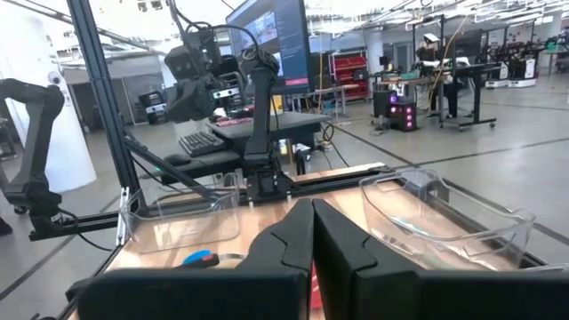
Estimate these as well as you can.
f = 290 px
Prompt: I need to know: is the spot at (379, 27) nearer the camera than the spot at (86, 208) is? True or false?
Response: False

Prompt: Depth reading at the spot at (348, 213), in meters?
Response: 0.69

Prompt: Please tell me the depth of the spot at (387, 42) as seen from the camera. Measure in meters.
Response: 5.34

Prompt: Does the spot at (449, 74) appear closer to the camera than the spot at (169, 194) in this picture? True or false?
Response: False

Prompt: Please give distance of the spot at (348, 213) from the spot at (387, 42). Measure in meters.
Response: 5.48

